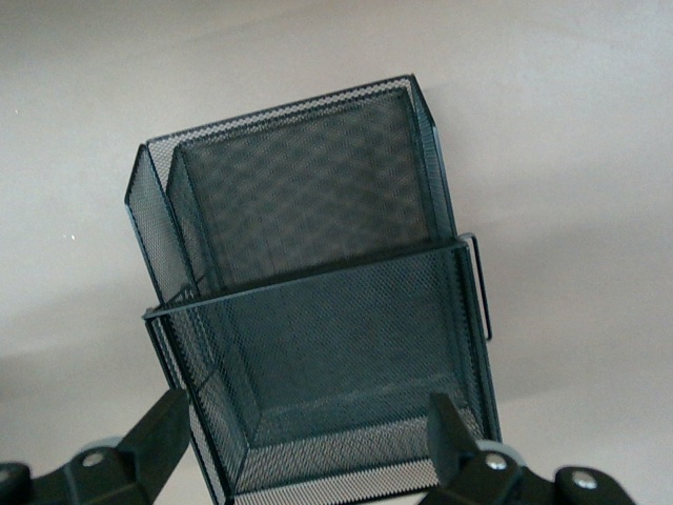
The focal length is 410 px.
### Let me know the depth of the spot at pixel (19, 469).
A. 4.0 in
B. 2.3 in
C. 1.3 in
A

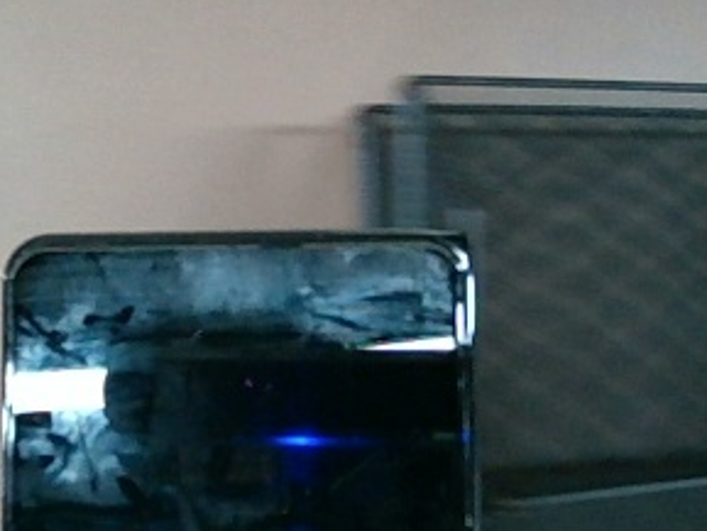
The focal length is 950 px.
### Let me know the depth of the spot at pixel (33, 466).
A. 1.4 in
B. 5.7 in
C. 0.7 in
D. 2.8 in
B

